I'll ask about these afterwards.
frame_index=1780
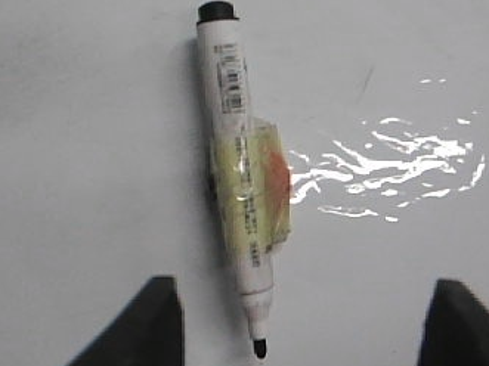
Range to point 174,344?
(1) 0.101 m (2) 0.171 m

(1)

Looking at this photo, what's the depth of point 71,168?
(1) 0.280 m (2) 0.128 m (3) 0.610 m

(1)

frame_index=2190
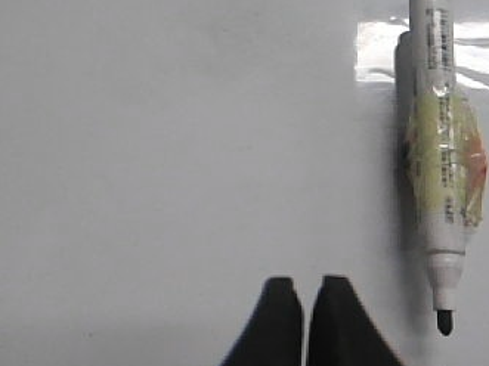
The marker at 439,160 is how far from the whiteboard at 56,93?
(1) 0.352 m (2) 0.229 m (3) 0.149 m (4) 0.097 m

(3)

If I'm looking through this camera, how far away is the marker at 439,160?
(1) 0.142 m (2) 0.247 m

(2)

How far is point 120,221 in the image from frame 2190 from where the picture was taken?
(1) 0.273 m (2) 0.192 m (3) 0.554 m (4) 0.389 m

(1)

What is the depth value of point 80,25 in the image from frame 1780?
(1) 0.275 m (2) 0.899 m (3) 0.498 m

(1)

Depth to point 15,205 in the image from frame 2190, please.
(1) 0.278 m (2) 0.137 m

(1)

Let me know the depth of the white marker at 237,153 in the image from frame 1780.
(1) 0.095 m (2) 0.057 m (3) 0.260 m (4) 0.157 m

(3)

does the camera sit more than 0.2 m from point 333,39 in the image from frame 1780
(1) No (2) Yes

(2)

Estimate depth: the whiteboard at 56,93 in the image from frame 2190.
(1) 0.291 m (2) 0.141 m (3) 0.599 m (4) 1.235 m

(1)

